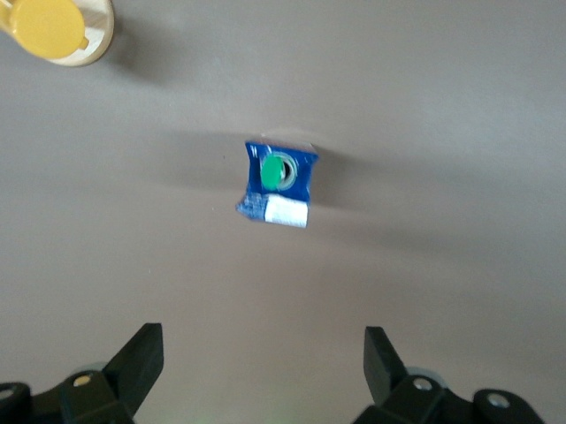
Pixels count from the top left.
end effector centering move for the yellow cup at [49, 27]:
Left by 0.220 meters; up by 0.230 meters
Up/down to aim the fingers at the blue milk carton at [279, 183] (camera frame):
Up
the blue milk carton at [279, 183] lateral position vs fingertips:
Right by 0.004 meters
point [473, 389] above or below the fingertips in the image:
Below
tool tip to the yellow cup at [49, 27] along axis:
0.187 meters
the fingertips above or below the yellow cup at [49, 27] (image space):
Below
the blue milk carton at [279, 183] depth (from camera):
0.315 meters
